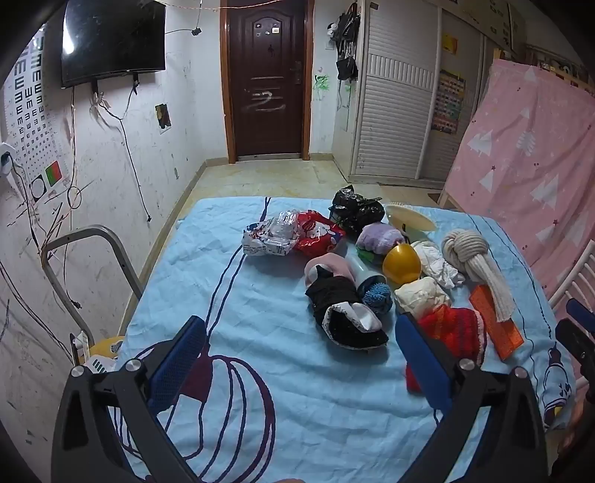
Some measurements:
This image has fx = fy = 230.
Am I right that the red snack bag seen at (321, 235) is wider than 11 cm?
no
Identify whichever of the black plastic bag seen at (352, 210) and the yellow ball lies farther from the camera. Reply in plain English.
The black plastic bag, it's more distant.
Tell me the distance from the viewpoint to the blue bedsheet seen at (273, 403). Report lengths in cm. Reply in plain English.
It's 14.2 cm away.
